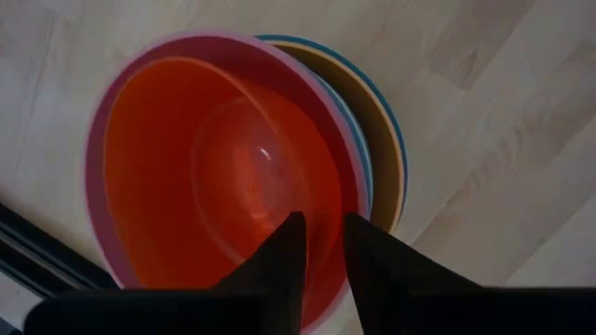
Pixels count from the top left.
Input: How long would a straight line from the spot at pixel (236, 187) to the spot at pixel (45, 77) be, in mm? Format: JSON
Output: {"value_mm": 286}
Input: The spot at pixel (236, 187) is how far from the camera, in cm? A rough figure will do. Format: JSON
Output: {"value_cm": 18}
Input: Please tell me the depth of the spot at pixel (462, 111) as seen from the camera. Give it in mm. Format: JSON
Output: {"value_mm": 241}
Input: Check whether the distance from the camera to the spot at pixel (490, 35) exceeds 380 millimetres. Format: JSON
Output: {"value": false}
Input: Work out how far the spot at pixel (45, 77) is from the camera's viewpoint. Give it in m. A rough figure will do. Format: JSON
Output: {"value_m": 0.31}
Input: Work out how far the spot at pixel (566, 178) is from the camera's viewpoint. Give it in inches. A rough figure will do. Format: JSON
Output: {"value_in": 9}
